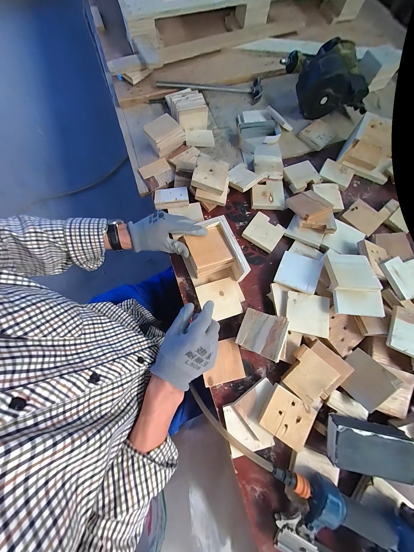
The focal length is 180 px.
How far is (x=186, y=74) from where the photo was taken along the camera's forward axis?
644 millimetres

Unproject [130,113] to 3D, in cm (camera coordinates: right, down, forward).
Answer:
(-24.9, -52.9, 59.6)

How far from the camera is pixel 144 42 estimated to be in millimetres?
610

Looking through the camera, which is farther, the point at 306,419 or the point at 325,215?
the point at 325,215

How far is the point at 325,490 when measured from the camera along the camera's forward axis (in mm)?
310

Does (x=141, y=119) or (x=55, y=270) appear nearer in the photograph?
(x=55, y=270)

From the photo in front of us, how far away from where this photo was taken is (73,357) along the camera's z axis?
0.763 feet

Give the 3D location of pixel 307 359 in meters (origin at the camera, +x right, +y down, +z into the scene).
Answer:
(0.209, 0.174, 0.376)

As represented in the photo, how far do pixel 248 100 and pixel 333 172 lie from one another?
392mm

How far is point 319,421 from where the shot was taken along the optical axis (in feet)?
1.26

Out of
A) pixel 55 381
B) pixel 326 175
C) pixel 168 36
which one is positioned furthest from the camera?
pixel 168 36

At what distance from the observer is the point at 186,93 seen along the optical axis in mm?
559

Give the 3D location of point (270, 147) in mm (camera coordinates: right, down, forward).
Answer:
(204, -409, 587)

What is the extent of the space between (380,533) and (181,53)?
1266mm

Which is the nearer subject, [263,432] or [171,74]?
[263,432]

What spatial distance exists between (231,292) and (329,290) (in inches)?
8.98

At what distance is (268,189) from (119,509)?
67.3 cm

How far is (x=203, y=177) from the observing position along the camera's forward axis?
47.2 centimetres

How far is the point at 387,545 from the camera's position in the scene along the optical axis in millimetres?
290

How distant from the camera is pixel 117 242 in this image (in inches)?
14.66

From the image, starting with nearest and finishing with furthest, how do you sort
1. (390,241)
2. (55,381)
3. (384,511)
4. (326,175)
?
1. (55,381)
2. (384,511)
3. (390,241)
4. (326,175)

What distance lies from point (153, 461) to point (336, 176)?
30.83 inches

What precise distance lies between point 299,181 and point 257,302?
15.10 inches
